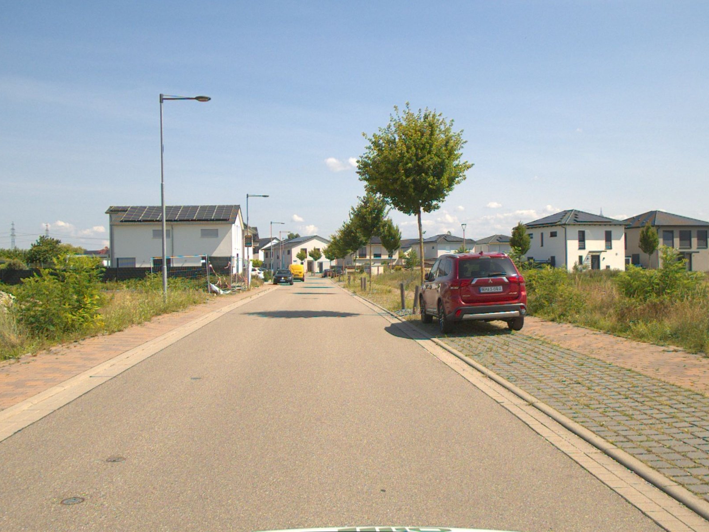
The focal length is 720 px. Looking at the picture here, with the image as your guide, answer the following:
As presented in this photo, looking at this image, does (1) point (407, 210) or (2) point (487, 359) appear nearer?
(2) point (487, 359)

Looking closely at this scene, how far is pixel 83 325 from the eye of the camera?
14.8 meters

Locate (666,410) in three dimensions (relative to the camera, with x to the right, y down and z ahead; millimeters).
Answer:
(3166, 1397, 7259)

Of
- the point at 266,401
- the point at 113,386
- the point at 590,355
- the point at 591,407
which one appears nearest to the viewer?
the point at 591,407

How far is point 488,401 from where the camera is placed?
26.4ft

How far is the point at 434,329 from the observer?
53.7 ft

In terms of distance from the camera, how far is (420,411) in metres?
7.50

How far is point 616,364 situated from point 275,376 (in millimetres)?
4866

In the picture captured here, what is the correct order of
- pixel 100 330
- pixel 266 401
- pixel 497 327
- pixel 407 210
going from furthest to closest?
1. pixel 407 210
2. pixel 497 327
3. pixel 100 330
4. pixel 266 401

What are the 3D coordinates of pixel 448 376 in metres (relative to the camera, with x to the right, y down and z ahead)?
(1.29, 1.44, 9.83)

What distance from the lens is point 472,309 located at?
14.9 meters

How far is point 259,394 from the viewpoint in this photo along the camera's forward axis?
846 centimetres

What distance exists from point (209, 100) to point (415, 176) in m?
7.09

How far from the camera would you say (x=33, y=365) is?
10709mm

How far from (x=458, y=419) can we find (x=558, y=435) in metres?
1.04

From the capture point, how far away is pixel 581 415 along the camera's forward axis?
7.16 m

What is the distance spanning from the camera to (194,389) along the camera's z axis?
8.74 meters

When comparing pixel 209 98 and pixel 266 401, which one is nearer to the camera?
pixel 266 401

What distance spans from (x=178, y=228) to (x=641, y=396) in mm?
63295

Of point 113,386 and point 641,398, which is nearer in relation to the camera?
point 641,398

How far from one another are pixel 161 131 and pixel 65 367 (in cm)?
1308

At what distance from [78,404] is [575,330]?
1022cm

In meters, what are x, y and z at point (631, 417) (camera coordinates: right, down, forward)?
(2.73, 1.42, 7.04)
